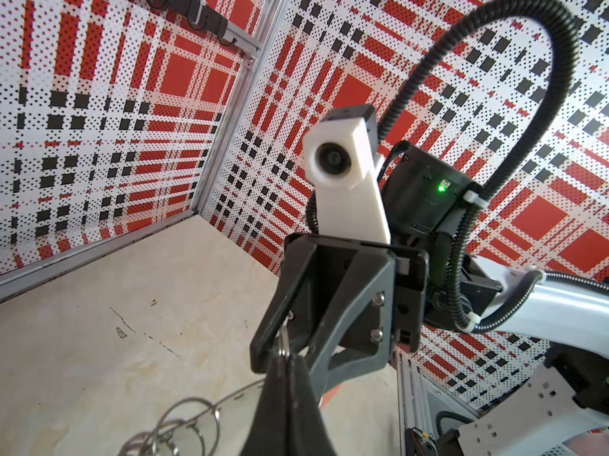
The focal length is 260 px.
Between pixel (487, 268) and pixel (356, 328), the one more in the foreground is pixel (356, 328).
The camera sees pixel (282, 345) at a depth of 128 millimeters.
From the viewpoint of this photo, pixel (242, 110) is 683 millimeters away.
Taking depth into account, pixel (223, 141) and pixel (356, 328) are 681 millimeters apart.
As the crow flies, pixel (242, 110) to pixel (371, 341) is 673 millimeters.
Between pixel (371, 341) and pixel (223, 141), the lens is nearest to pixel (371, 341).
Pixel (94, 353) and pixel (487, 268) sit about 535 millimeters from each other.
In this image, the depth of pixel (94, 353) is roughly 368 millimeters.
